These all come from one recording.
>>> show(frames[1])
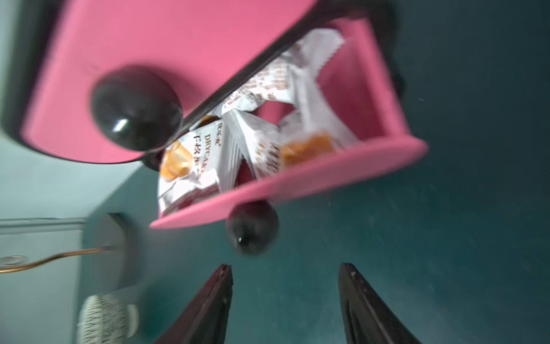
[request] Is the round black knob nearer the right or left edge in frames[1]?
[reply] left
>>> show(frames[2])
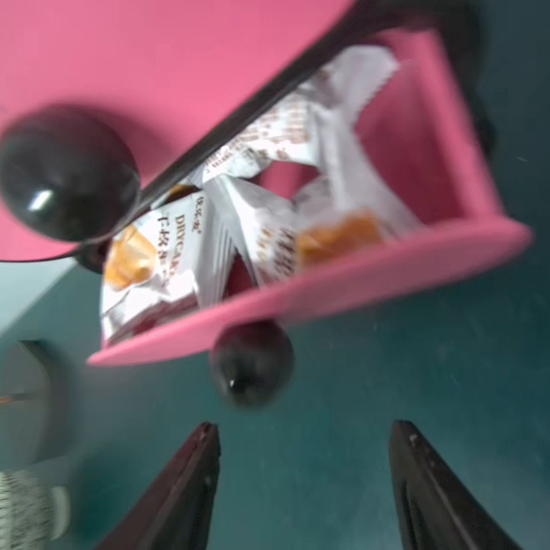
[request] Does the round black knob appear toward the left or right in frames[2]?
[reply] left
